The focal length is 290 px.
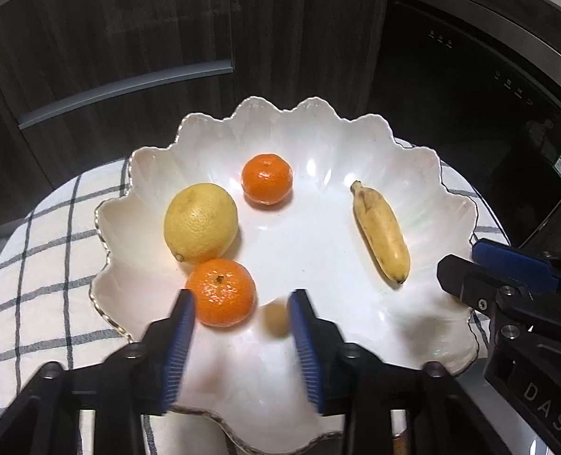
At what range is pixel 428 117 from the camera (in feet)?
1.957

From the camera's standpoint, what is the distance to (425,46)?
0.504 metres

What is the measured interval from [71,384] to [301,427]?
4.45 inches

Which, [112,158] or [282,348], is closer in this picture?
[282,348]

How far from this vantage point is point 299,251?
24.0 cm

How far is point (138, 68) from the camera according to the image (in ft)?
1.761

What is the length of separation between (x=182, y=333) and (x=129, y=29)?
656 millimetres

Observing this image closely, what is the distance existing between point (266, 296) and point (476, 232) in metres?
0.249

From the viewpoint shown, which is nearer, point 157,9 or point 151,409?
point 151,409

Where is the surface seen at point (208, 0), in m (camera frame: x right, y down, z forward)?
(-0.137, -0.496, 0.469)

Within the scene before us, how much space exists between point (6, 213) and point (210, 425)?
1015 millimetres

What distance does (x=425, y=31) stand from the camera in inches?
18.92

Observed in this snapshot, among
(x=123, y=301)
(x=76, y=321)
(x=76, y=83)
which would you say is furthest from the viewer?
(x=76, y=83)

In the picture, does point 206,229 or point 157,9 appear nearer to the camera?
point 206,229

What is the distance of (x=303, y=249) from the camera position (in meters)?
0.241

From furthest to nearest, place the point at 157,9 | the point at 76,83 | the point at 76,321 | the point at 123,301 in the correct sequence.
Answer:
the point at 76,83 > the point at 157,9 > the point at 76,321 > the point at 123,301

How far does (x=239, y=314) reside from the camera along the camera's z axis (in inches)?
7.09

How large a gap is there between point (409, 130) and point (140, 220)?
704 mm

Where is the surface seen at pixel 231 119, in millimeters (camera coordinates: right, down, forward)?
(-45, -103, 257)

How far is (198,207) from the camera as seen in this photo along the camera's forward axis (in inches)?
7.44

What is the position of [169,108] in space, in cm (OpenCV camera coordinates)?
(-27.5, -30.5, 64.8)

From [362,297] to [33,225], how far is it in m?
0.346

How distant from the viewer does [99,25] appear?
0.412 m
